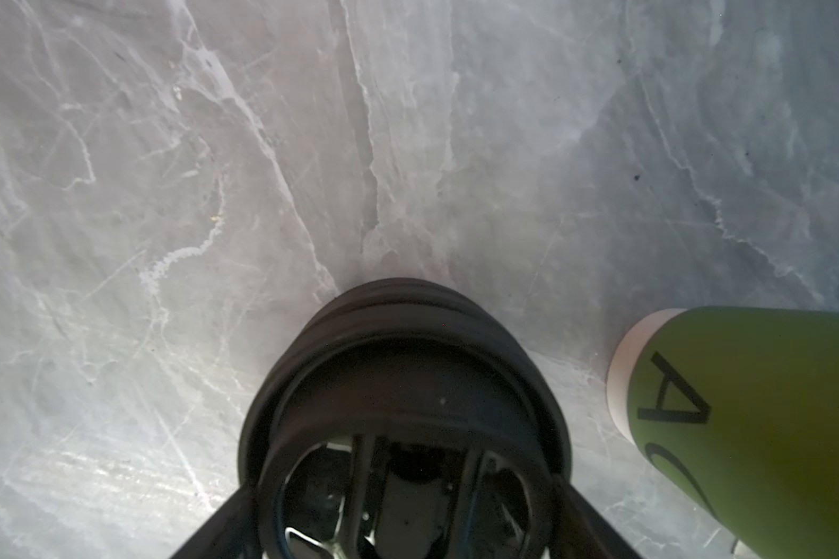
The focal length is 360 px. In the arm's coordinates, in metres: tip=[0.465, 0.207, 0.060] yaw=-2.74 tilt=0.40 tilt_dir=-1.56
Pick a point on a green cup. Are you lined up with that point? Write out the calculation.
Green cup: pixel (789, 424)
Going straight down, the gripper lands at: (400, 494)
Offset right in the image ≈ 0.090 m
Offset up in the image ≈ 0.022 m
Image right, in the arm's axes = (cos(yaw), sin(yaw)) = (cos(-2.74), sin(-2.74)) = (-0.920, -0.391)
Image up, in the arm's axes = (-sin(yaw), cos(yaw)) = (0.391, -0.920)
Move = offset right × image right + offset up × image up = 0.090 × (-0.920, -0.391) + 0.022 × (0.391, -0.920) = (-0.074, -0.055) m
New position = tip + move = (0.465, 0.207) + (-0.074, -0.055) = (0.391, 0.152) m
Length of the move = √((-0.074)² + (-0.055)²) = 0.092 m
Lined up (within 0.02 m)? 0.092 ≥ 0.02, so no
